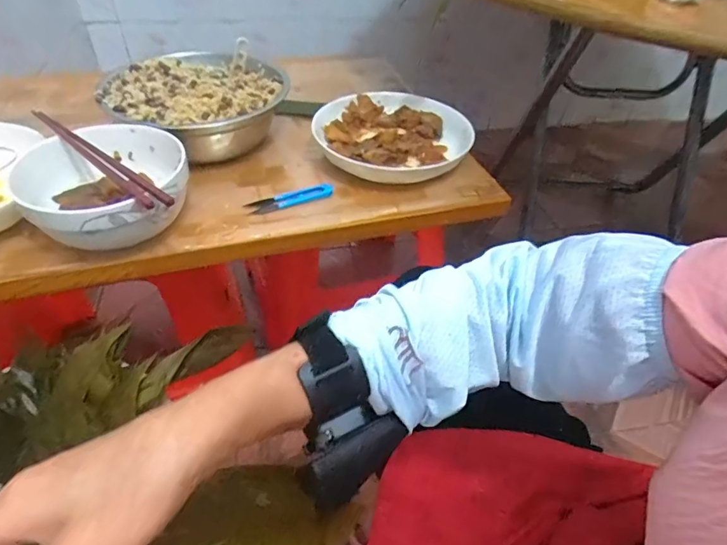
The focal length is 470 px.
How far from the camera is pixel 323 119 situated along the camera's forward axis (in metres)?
0.636

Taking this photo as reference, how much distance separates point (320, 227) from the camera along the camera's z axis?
0.528 metres

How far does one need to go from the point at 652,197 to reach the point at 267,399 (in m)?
1.520

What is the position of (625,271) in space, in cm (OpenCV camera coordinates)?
(14.2, -0.1, 25.5)

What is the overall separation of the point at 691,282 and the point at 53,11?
5.681 feet

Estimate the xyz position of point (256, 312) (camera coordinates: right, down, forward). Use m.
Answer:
(-0.227, 0.085, 0.996)

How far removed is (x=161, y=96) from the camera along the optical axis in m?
0.555

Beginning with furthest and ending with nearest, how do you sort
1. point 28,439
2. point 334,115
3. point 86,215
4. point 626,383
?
point 334,115
point 28,439
point 86,215
point 626,383

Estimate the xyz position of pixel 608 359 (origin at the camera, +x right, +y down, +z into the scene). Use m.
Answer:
(0.134, 0.048, 0.258)

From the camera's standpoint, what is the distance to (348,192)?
570 millimetres

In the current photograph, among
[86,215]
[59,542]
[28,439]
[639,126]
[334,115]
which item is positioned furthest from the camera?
[639,126]

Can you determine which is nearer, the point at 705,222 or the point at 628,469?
the point at 628,469

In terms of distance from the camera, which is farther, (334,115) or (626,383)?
(334,115)

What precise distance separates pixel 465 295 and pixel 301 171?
0.367m

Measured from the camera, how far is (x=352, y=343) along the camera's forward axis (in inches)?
10.42

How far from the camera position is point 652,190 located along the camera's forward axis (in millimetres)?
1380

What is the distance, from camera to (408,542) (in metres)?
0.460

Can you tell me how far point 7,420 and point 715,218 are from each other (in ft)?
5.920

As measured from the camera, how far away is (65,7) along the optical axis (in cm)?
137.2

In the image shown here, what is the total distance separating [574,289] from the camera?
0.271 meters

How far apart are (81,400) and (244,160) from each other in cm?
33.7

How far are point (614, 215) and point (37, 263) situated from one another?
1.500 meters

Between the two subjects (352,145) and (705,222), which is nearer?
(352,145)
